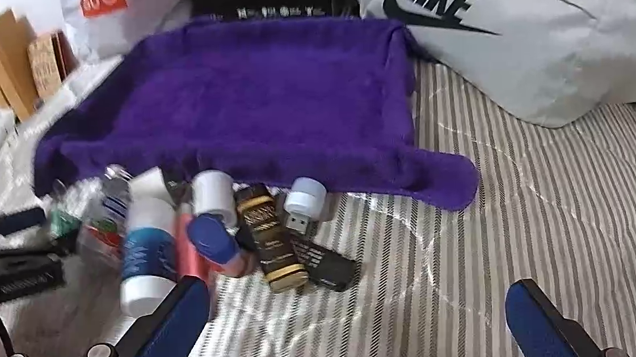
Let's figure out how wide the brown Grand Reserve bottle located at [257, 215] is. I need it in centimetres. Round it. about 2 centimetres
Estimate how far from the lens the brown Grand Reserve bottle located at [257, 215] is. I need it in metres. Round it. about 0.21 metres
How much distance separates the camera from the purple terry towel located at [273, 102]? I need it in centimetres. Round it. about 31 centimetres
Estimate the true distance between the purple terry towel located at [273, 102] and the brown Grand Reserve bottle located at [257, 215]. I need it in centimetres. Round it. about 14 centimetres
